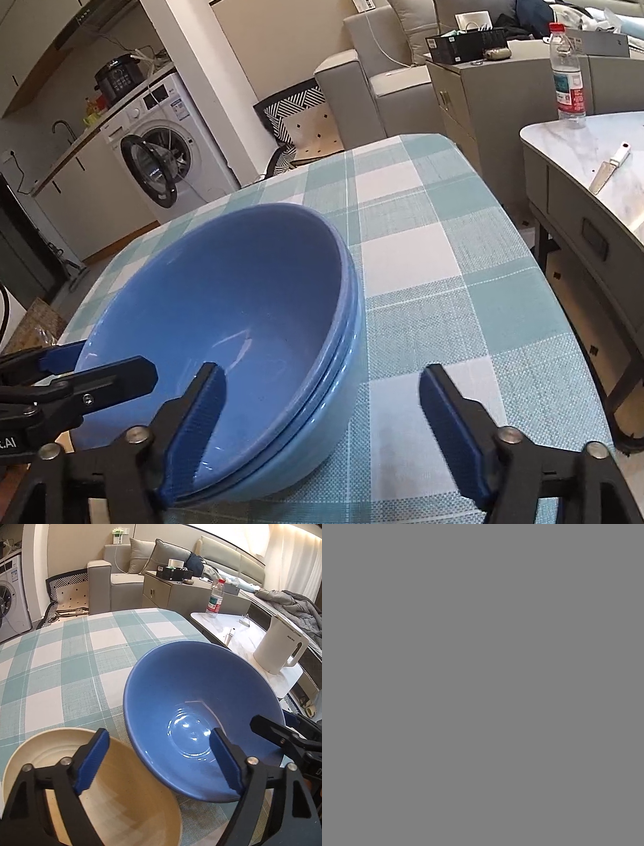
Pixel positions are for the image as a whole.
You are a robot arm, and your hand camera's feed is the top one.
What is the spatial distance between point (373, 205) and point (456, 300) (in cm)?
16.6

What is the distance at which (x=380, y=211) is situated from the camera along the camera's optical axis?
33.7cm

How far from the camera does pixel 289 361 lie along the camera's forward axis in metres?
0.188

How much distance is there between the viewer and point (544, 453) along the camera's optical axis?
0.198 ft

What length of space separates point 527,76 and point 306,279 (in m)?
0.728

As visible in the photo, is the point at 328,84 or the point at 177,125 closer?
the point at 328,84

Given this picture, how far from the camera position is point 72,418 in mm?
93

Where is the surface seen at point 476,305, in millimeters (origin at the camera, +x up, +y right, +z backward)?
(-28, 104, -204)

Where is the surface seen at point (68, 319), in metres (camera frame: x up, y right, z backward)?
(-0.361, -1.755, -1.759)

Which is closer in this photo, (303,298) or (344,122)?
(303,298)

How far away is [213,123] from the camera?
1.536m

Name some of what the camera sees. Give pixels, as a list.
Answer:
- knife (608,170)

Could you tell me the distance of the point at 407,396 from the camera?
175 mm

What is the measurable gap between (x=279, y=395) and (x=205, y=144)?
1668mm

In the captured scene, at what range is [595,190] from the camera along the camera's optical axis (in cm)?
34.6

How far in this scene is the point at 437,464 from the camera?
0.137 metres

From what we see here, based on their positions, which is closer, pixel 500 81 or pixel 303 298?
pixel 303 298

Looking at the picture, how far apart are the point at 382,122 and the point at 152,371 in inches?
51.91
